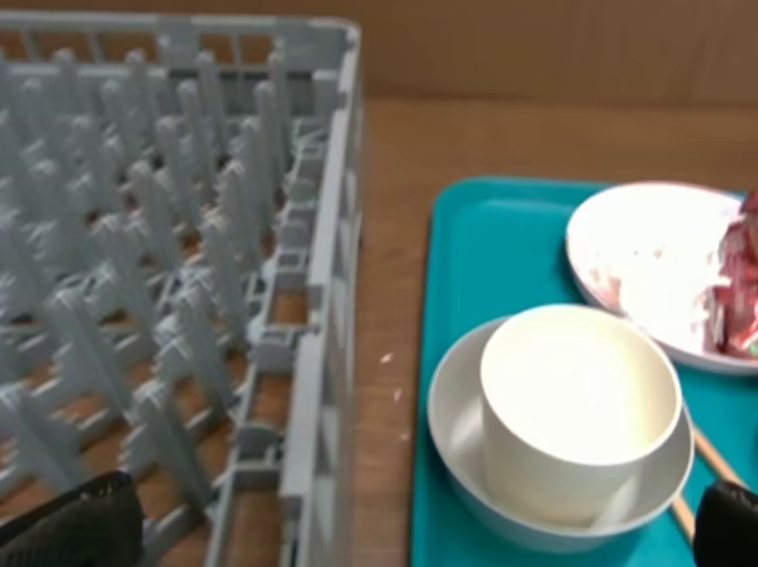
**Select the object farther from the gripper's fingertips: the white dish at [646, 218] or the cup at [584, 405].
a: the cup
b: the white dish**
b

**Moving the cup at [584, 405] toward the chopstick at [714, 460]: is that a move to the left or to the right in this view?
a: left
b: right**
b

**The teal tray at [496, 255] is fixed in place; which horizontal direction should the chopstick at [714, 460] be shifted to reach it?
a: left
b: right**
a

**Is the teal tray at [496, 255] at a larger or smaller distance from the camera than the cup at [584, 405]? Select farther or closer.
a: farther
b: closer**
a

**In the direction the gripper is pointing, would moving 80 mm take the fingertips beyond the chopstick at [714, 460]?
a: No
b: Yes**
a

**If the cup at [584, 405] were slid to the teal tray at [496, 255], which way would it move in the image, down or up?
a: down
b: up**
b

**To get to the chopstick at [714, 460], does the teal tray at [496, 255] need to travel up or down in the frame?
a: up
b: down**
b

